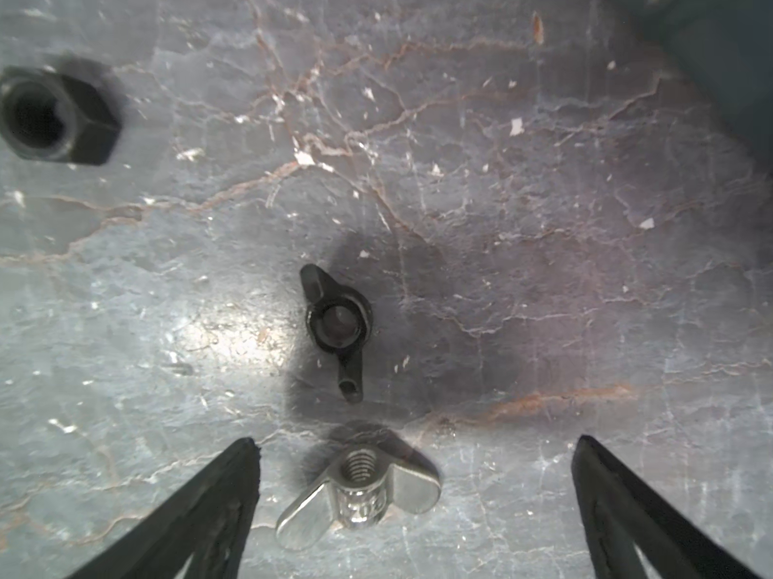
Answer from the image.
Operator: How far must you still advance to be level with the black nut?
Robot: 3.2 cm
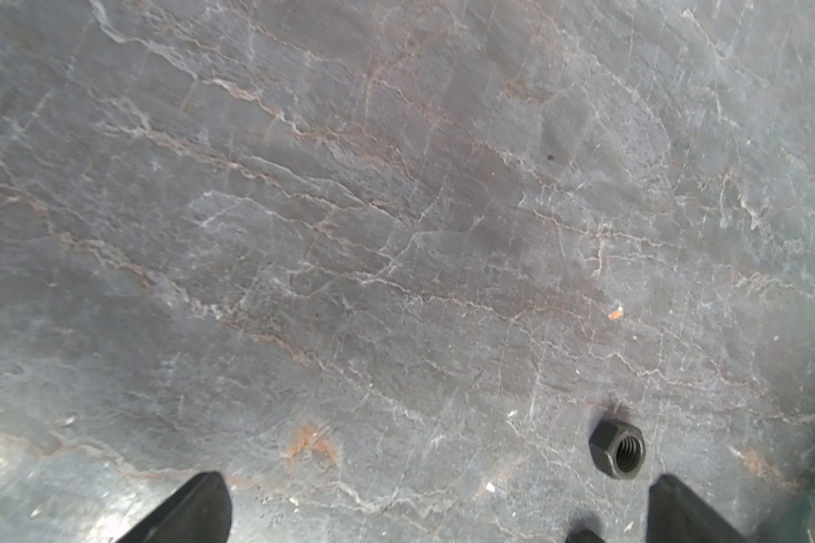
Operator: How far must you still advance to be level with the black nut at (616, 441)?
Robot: 6.5 cm
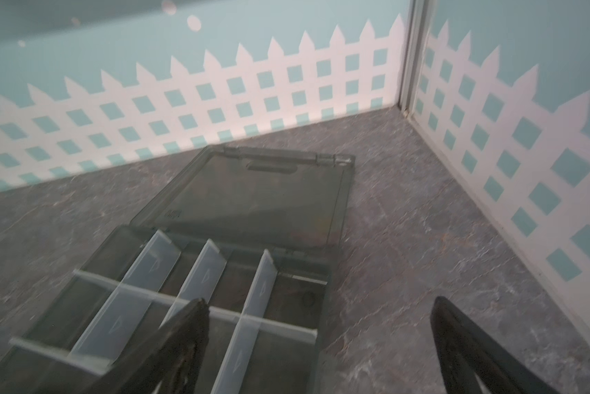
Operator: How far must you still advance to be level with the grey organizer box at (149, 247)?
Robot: 15.5 cm
